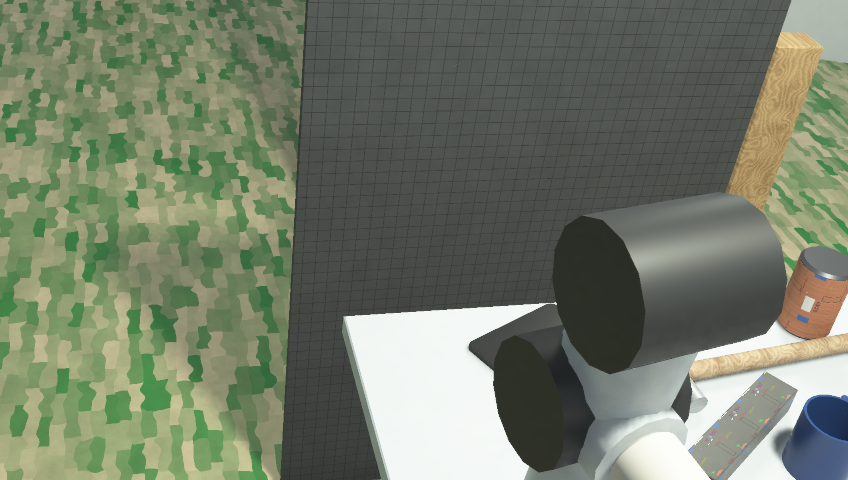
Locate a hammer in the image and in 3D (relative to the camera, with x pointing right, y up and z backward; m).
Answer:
[760, 361], at (0.430, -0.155, -1.293)

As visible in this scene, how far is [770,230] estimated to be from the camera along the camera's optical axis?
64.5 cm

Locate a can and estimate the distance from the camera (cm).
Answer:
(815,293), 132.8 cm

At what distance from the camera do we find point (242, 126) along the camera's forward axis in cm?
310.3

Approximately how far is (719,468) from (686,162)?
0.74 metres

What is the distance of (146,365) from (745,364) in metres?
1.38

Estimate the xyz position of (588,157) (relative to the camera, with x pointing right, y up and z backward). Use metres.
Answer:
(0.273, 0.137, -1.675)

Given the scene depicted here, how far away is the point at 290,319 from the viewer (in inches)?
68.11

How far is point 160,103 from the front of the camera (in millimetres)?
3159

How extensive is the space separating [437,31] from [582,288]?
887 mm

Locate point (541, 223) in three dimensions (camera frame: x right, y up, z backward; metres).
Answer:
(0.202, 0.028, -1.735)

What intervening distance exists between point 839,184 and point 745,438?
7.713ft

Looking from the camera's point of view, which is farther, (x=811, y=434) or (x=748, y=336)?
(x=811, y=434)

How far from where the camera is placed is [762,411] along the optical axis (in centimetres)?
118.9

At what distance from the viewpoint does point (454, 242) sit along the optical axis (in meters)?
1.71

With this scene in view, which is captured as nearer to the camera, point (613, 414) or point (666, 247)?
point (666, 247)

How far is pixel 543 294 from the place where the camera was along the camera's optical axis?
183.5 cm

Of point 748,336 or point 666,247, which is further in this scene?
point 748,336

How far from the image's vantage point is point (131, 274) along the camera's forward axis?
2.46 metres
